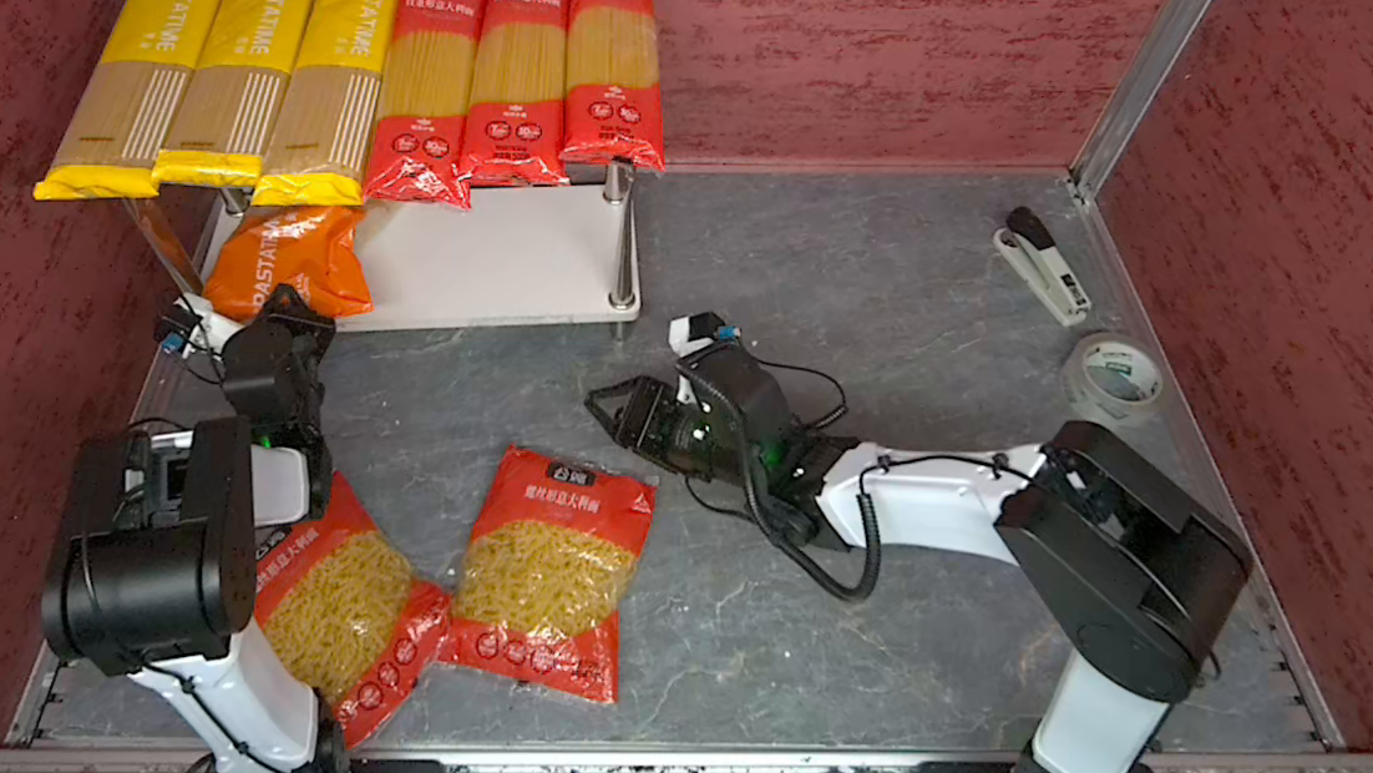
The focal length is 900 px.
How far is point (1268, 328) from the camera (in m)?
0.939
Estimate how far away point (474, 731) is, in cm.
79.7
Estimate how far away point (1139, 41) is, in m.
1.105
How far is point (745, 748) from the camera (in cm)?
79.8
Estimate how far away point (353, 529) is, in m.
0.876
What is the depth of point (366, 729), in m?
0.774
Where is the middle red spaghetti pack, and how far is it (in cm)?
(518, 105), 75.8 cm
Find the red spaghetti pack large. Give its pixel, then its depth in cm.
(430, 59), 80.0 cm
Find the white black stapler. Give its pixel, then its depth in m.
(1043, 268), 1.093 m
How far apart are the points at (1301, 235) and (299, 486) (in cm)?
96.3
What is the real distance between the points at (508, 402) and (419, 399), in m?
0.101
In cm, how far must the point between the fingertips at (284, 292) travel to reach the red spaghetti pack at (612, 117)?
42.1
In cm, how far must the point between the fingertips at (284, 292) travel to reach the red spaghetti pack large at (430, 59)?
31.5
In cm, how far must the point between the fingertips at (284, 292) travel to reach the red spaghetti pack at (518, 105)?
36.4
